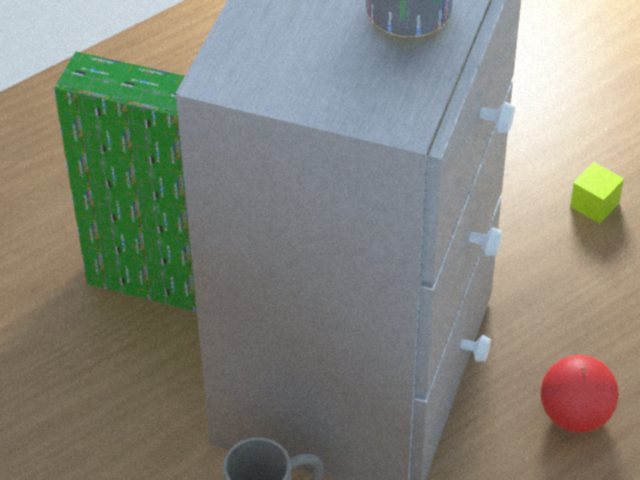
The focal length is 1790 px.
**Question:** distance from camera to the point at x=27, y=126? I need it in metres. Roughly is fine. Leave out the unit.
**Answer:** 2.2

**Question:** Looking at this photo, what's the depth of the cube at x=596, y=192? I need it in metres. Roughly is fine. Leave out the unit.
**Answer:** 2.0

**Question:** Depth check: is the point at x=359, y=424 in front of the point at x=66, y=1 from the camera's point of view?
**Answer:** Yep.

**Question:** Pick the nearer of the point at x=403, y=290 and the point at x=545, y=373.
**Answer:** point at x=403, y=290

